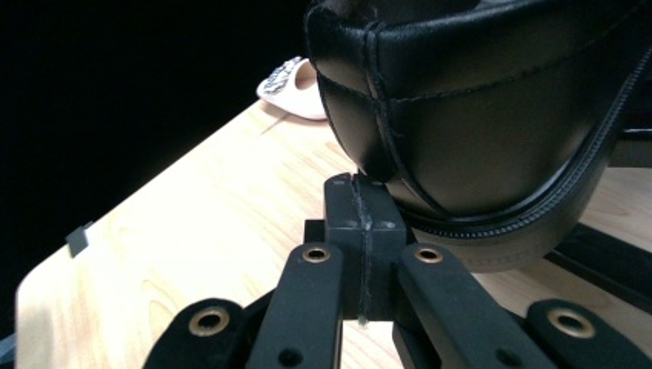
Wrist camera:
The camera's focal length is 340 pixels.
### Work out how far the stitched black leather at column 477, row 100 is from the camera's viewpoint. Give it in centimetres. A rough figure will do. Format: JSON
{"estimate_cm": 8}

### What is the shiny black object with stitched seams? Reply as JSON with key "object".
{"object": "shoe"}

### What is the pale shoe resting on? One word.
Table

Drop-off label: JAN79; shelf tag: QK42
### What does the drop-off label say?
It says JAN79.

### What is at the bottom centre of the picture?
It is a black robot gripper with its jaws closed together.

